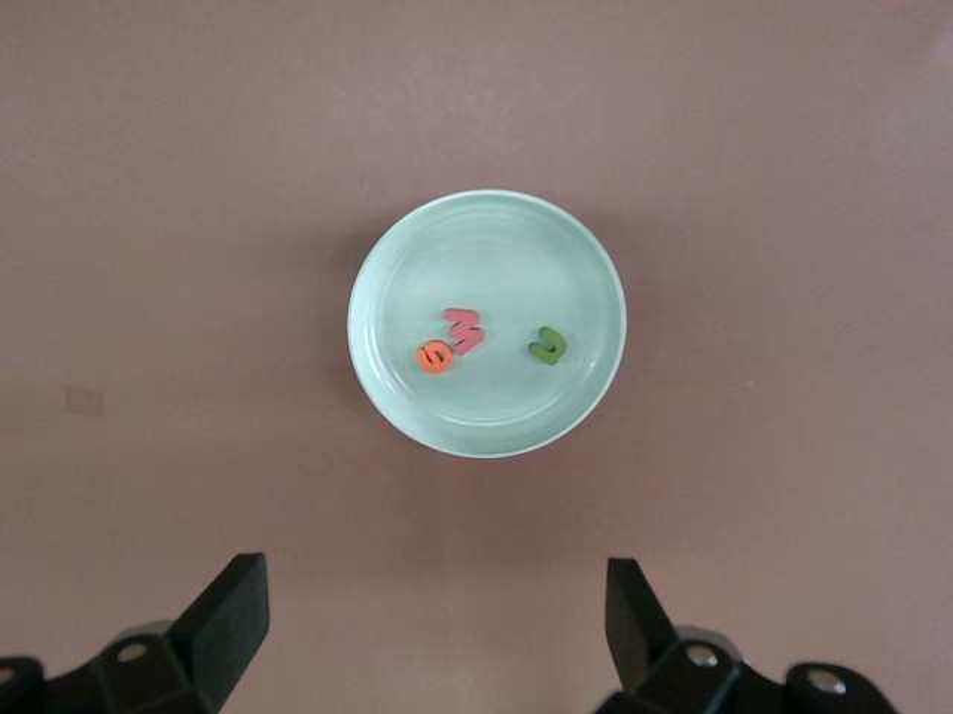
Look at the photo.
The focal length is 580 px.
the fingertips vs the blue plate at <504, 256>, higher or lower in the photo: lower
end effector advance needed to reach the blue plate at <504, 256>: 26.8 cm
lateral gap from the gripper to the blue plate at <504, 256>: 3.1 cm right
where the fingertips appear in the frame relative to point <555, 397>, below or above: below
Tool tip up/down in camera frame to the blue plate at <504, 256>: up
